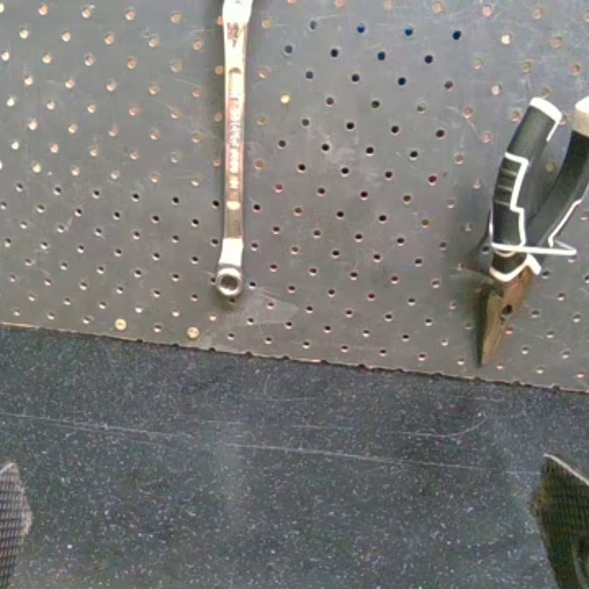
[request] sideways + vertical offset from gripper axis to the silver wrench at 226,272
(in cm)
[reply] The sideways and vertical offset from the gripper's axis to the silver wrench at 226,272 is 4.2cm to the left and 6.4cm down.
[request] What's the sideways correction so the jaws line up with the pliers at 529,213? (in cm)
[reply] My estimate is 13.3cm to the right.
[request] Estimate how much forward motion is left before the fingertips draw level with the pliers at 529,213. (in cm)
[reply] Close to 22.6cm.
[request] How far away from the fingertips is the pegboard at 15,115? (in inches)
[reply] roughly 12.5in
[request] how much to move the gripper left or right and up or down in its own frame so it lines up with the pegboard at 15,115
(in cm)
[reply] To line the gripper up with the pegboard at 15,115 in its own frame, it should move 17.5cm to the left and 2.8cm up.
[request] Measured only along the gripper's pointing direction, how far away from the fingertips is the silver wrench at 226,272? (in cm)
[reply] It's 23.7cm.
